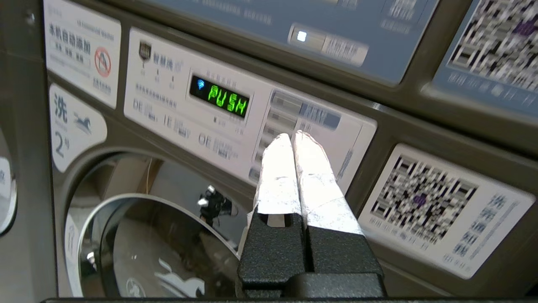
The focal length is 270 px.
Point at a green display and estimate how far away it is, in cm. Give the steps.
Location: (230, 101)
Opposite edges: (215, 105), (222, 86)
Size in the image = √((222 − 215)² + (105 − 86)²) = 20 px
Real size ≈ 2.1 cm
Distance from the camera = focal length × real size / size in the image = 270 × 2.1 / 20 = 28.4 cm
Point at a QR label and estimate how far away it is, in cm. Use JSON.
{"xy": [496, 51], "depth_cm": 18.2}
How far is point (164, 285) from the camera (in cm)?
44.5
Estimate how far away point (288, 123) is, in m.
0.255
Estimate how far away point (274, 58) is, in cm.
24.4
